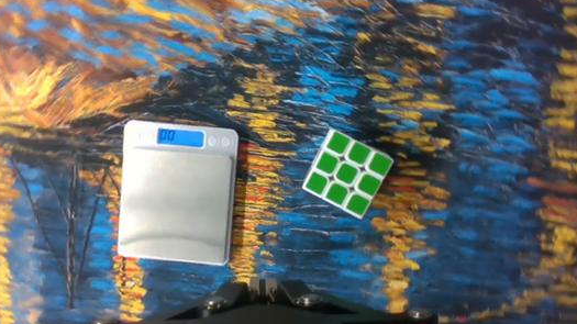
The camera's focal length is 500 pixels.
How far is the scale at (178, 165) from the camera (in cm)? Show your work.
Real size ≈ 12.4 cm
Edge pixels: (171, 260), (182, 125)
Size in the image = √((182 - 171)² + (260 - 125)²) = 135 px
Depth = focal length · real size / size in the image = 500 · 12.4 / 135 = 45.9 cm
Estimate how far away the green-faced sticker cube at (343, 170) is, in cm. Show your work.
Real size ≈ 5.6 cm
Edge pixels: (316, 156), (378, 189)
Size in the image = √((378 - 316)² + (189 - 156)²) = 70 px
Depth = focal length · real size / size in the image = 500 · 5.6 / 70 = 40.0 cm
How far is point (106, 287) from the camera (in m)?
0.48
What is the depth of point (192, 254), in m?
0.46
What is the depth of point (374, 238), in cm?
45.4
